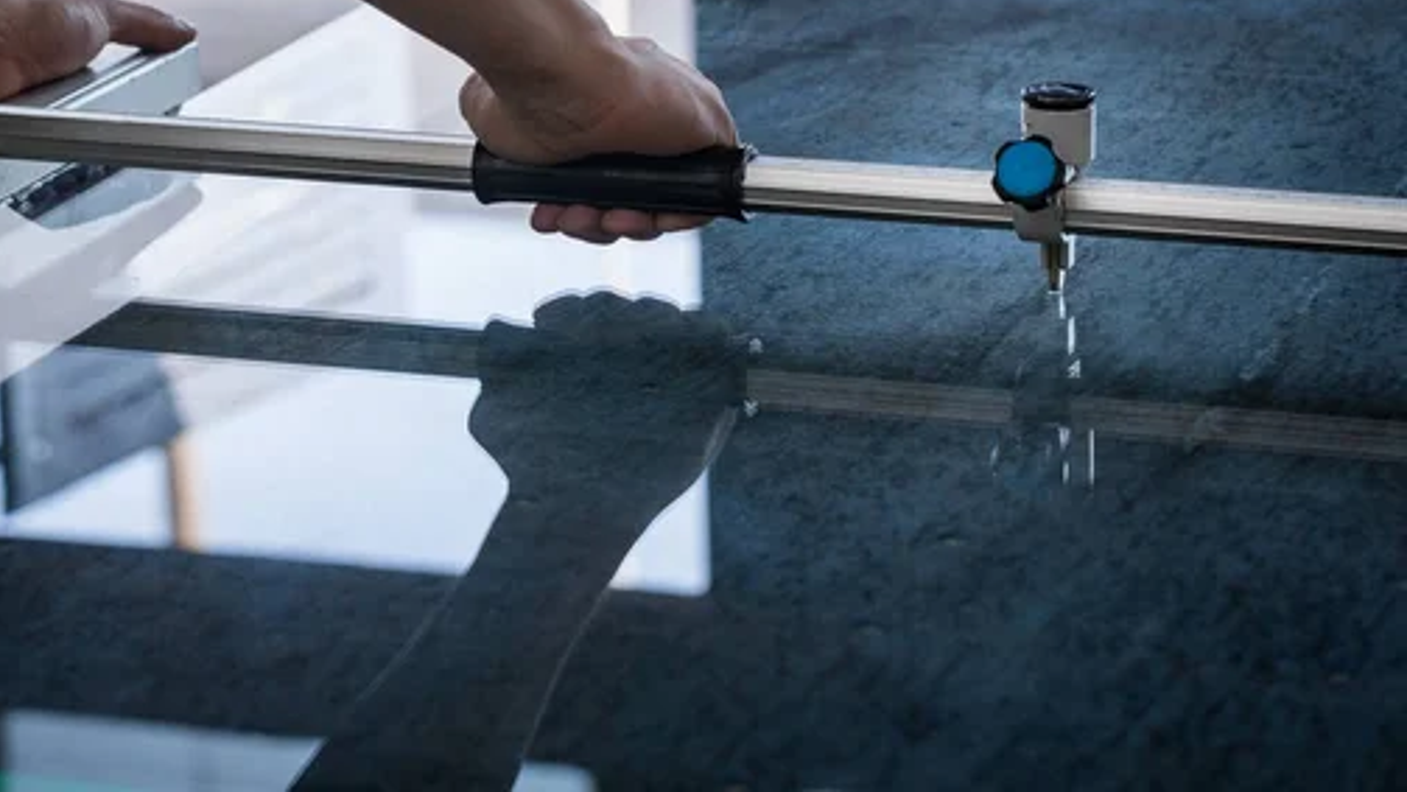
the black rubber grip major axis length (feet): 0.4
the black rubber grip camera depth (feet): 5.8
